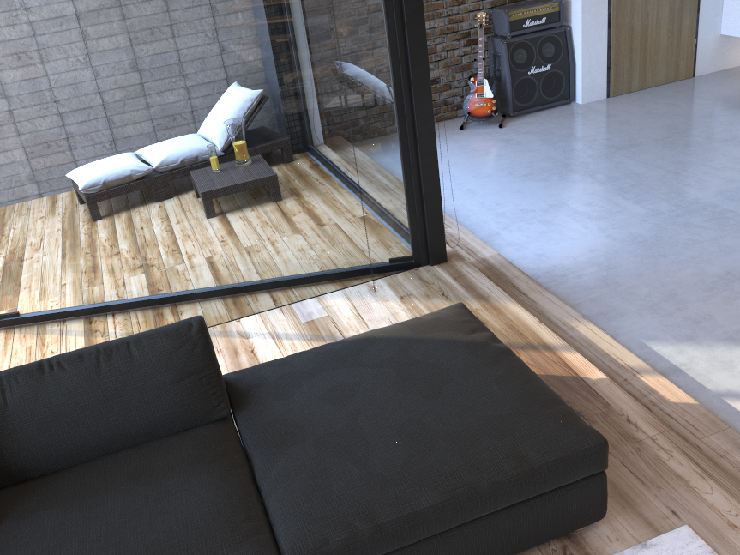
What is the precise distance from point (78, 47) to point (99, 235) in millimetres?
964

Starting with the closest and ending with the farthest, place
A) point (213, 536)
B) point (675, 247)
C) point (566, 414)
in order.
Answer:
point (213, 536)
point (566, 414)
point (675, 247)

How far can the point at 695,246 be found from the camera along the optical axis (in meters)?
4.39

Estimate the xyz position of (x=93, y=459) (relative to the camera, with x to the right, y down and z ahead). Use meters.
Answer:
(-0.90, 0.59, 2.45)

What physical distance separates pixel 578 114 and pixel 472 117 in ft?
3.15

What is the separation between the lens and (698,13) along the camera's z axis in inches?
284

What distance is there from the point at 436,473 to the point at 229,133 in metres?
2.26

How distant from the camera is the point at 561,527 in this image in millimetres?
2313

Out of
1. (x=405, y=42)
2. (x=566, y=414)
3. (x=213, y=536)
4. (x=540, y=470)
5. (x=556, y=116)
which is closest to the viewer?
(x=213, y=536)

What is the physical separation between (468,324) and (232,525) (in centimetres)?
120

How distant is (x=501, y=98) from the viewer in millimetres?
7108

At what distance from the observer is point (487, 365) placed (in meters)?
2.60

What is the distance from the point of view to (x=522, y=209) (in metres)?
5.18

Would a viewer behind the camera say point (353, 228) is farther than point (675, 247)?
No

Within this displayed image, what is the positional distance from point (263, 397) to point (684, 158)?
4223 millimetres

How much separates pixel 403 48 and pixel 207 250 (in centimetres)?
147

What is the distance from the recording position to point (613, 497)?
2.49 meters

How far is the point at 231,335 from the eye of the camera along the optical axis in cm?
377

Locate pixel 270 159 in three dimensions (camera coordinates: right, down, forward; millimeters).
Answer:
(-508, -603, 3886)

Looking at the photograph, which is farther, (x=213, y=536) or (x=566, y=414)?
(x=566, y=414)

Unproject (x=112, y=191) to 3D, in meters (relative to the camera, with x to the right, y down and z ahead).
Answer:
(-1.33, -0.44, 3.92)

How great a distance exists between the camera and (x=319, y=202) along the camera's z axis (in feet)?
13.1

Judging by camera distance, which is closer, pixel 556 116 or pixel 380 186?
pixel 380 186
